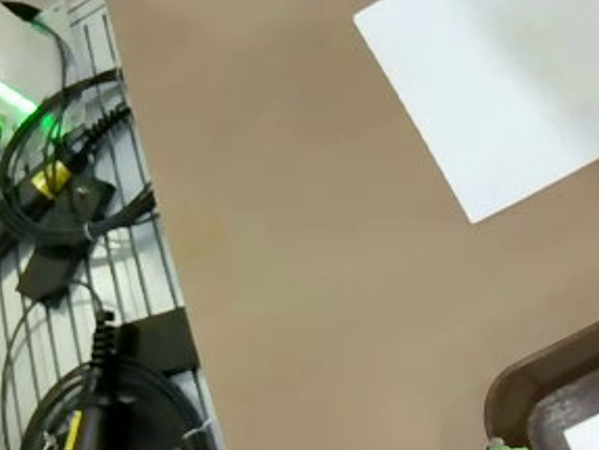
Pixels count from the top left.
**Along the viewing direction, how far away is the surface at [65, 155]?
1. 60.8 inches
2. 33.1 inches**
2.

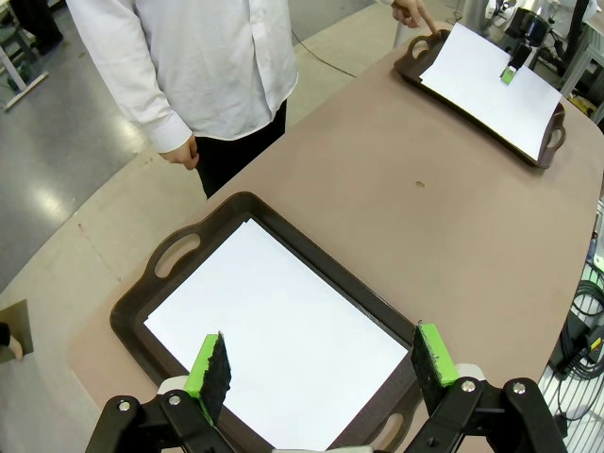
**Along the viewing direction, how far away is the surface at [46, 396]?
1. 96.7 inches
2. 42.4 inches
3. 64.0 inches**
2.

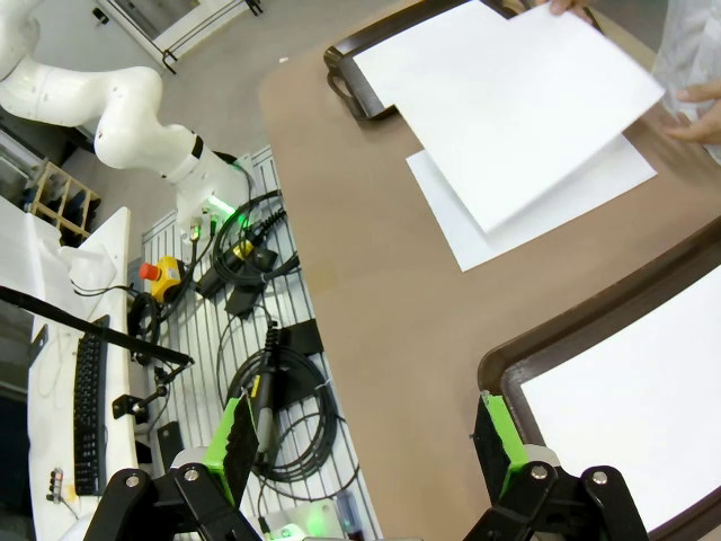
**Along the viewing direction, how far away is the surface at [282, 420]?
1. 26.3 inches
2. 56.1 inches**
1.

